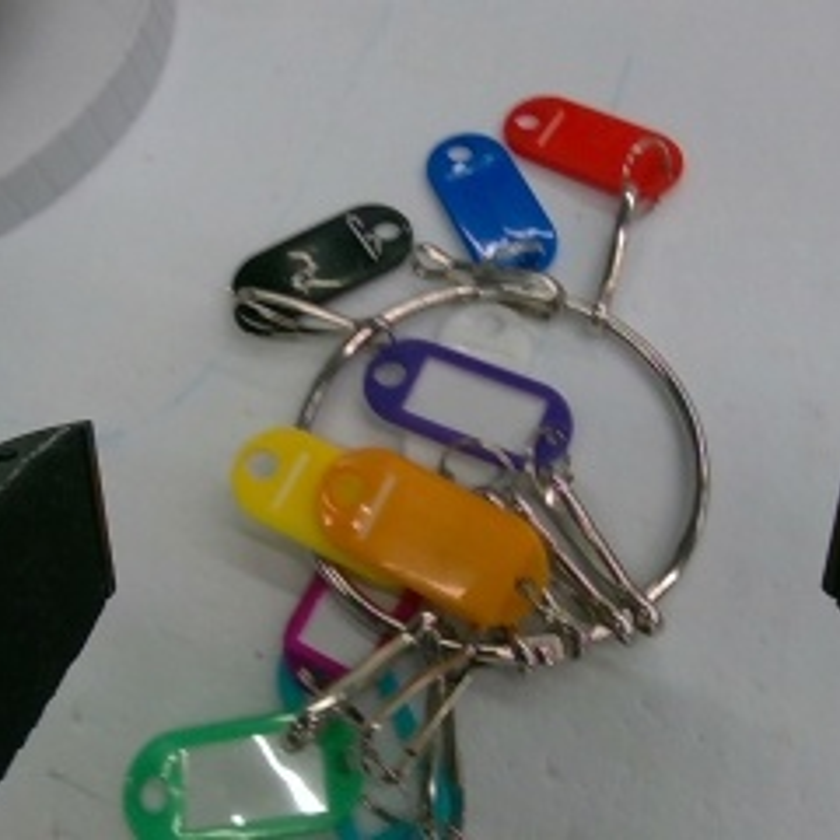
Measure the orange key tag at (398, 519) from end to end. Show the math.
Actual span ~ 4.6 cm
Edge pixels: (324, 479), (530, 591)
Span in pixels = sqrt((530 - 324)**2 + (591 - 479)**2) = 234 px
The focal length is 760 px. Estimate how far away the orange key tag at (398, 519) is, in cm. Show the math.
Distance = focal length * actual span / span in pixels = 760 * 4.6 / 234 = 14.9 cm
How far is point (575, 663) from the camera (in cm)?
15.1
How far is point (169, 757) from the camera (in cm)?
14.6
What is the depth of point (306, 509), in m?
0.154
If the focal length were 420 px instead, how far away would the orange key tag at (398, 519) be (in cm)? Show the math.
Distance = focal length * actual span / span in pixels = 420 * 4.6 / 234 = 8.3 cm
